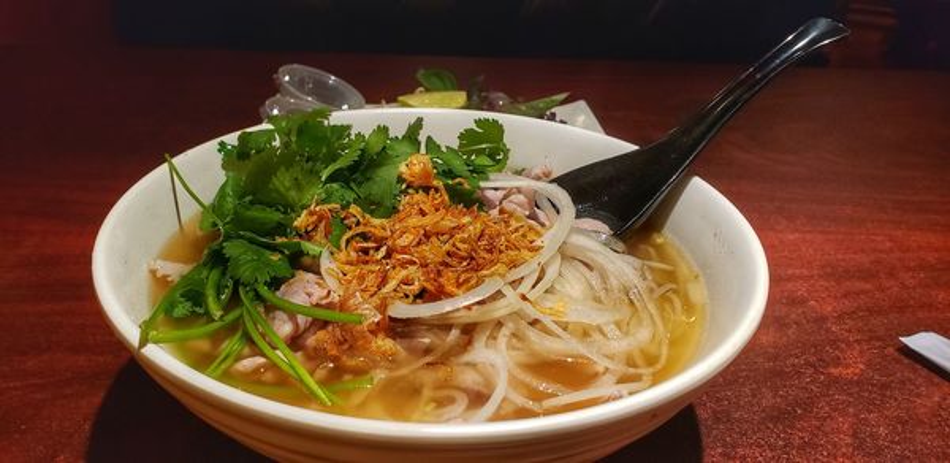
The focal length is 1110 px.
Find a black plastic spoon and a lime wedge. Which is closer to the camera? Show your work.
Black plastic spoon: pixel (675, 151), depth ~ 36.4 cm
Lime wedge: pixel (434, 99), depth ~ 50.2 cm
Compare the depths: 36.4 < 50.2
Answer: black plastic spoon
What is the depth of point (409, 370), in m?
0.308
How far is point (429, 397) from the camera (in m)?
0.303
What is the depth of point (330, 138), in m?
0.350
